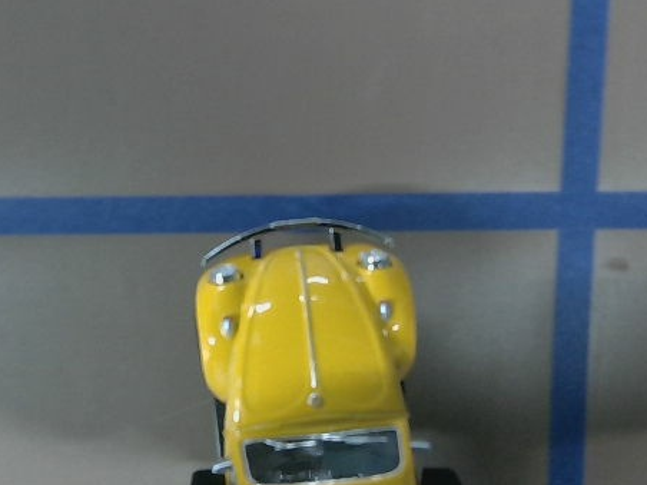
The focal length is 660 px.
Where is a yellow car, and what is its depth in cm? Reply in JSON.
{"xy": [305, 325], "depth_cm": 14.1}
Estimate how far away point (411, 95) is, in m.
0.176
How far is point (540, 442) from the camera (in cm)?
18.6
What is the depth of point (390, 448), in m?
0.132
